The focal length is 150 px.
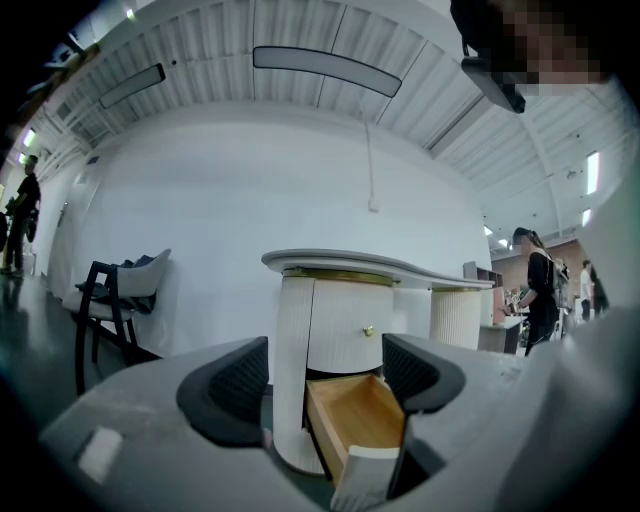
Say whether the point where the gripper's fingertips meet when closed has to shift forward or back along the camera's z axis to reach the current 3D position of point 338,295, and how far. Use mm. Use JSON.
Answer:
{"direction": "forward", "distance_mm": 231}

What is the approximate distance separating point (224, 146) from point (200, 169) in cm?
26.9

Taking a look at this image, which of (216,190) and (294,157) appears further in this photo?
(294,157)

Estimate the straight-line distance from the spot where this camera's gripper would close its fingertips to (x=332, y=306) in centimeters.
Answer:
23.4

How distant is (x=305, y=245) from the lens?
88.0cm

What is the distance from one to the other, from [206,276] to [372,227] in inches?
42.82

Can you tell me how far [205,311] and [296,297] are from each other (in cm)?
68.9

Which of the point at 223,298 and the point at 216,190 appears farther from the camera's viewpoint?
the point at 216,190

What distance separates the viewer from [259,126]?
99.6cm

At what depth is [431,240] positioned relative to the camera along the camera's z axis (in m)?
1.14

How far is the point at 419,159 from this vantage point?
1364 mm

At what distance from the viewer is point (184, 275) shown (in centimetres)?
68.8

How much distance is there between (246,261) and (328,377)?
2.269 ft

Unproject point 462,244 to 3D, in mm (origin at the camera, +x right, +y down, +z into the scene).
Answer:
(1461, -145, 1260)

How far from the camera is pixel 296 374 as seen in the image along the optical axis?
33.1cm

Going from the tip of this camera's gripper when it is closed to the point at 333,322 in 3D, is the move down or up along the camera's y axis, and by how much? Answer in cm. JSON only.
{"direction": "down", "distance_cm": 9.4}

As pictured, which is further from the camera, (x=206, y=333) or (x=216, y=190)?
(x=216, y=190)

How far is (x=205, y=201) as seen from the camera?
79.2 centimetres

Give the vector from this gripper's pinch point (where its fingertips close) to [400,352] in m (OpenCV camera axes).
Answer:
(0.042, 0.009, -0.026)

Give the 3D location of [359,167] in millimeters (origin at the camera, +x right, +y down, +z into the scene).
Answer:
(290, -743, 1108)

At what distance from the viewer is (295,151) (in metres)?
1.01

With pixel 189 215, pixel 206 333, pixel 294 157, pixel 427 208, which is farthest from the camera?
pixel 427 208

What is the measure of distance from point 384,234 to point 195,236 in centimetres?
123.7

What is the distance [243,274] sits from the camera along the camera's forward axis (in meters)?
0.77

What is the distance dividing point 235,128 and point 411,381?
168.7cm

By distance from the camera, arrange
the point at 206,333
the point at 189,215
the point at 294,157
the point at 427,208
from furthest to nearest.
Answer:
the point at 427,208
the point at 294,157
the point at 189,215
the point at 206,333

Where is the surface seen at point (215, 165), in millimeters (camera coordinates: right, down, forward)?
(-783, -670, 849)
